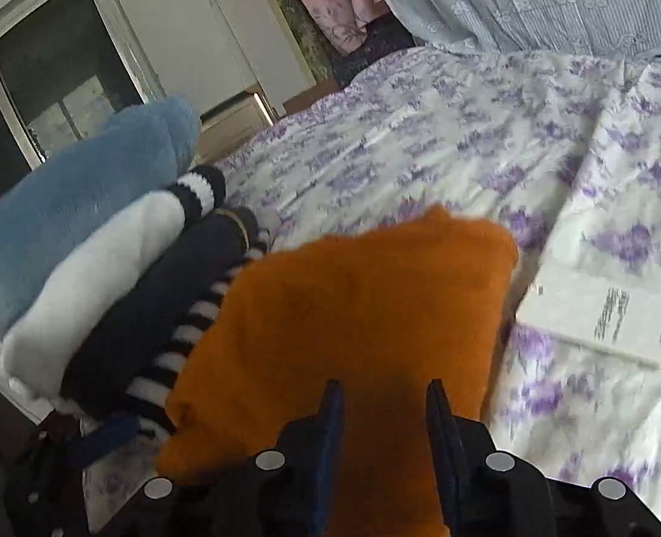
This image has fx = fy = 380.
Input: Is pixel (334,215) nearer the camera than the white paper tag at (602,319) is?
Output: no
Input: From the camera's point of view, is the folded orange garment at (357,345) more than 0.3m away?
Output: no
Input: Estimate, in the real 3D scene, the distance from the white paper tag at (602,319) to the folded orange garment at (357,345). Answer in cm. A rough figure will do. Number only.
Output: 13
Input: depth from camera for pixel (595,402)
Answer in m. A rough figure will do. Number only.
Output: 0.13
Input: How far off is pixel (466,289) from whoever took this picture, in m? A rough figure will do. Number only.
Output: 0.18
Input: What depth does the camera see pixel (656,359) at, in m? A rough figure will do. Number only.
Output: 0.12
